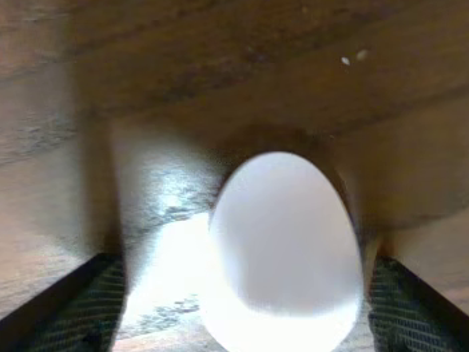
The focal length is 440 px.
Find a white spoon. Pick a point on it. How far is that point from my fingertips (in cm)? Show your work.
Where the fingertips would meet: pixel (243, 290), depth ≈ 9.5 cm
White spoon: pixel (282, 292), depth ≈ 8.6 cm
Forward = object depth - fingertip depth = 8.6 - 9.5 = -0.9 cm
Right of the fingertips ≈ 0.8 cm
Down from the fingertips ≈ -0.3 cm
Total distance = √(forward² + right² + down²) = √((-0.9)² + 0.8² + (-0.3)²) = 1.2 cm
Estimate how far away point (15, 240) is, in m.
0.093
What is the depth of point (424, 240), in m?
0.092
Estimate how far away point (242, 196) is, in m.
0.083
